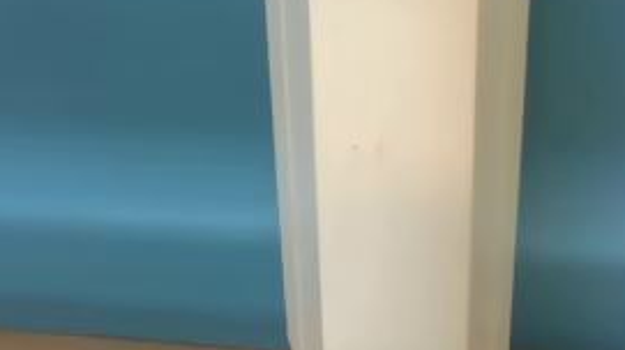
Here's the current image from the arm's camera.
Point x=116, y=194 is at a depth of 11.4cm.
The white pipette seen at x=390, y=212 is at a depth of 6.8cm.
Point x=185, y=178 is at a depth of 11.1cm.
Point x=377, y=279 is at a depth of 7.0cm.
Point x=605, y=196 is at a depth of 9.8cm.
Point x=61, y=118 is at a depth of 11.3cm.
